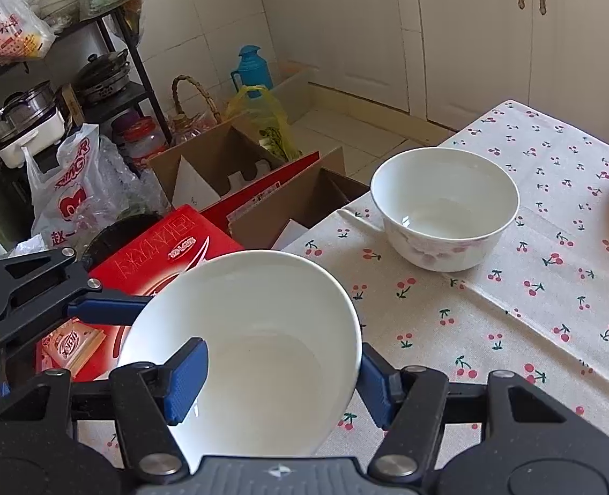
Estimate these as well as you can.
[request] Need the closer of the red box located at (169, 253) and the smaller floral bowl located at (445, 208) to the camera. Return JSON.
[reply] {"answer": "smaller floral bowl"}
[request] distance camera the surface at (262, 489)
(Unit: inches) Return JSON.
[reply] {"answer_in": 1.9}
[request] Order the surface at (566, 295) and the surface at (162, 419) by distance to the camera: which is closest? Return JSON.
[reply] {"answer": "surface at (162, 419)"}
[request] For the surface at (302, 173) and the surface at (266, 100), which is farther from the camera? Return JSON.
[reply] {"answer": "surface at (266, 100)"}
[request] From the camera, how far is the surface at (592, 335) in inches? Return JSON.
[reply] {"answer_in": 8.7}
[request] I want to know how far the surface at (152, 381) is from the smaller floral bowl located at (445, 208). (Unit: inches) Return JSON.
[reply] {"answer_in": 11.1}
